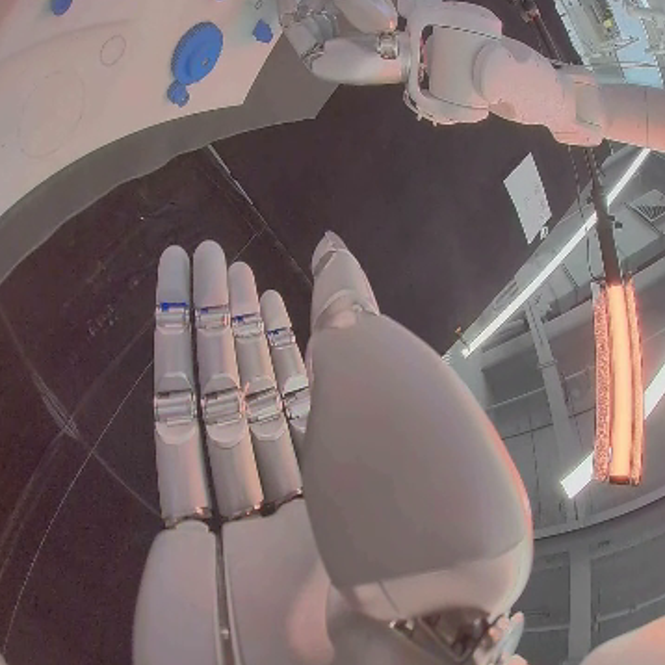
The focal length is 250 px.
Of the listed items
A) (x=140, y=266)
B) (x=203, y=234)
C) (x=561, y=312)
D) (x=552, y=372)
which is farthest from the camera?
(x=561, y=312)

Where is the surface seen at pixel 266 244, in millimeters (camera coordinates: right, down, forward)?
(-270, -287, 988)

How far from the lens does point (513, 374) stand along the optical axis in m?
2.725

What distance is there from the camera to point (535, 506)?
1.836 metres

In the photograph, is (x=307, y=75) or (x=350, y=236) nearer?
(x=307, y=75)

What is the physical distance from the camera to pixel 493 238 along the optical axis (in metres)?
1.001

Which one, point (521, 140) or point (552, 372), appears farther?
point (552, 372)

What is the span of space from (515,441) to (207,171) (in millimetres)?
3464

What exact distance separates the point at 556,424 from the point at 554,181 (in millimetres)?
1815

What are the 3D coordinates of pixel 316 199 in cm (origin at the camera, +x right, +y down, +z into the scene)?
(-6.8, -43.1, 97.0)

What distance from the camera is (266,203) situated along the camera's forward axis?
96.9cm

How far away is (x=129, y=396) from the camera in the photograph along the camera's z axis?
1.750ft

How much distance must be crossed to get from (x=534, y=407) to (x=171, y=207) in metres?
3.495

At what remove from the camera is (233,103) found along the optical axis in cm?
31.2

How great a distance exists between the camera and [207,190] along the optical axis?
822 millimetres

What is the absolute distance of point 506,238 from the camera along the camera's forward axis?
995 mm

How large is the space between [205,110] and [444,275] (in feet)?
3.467
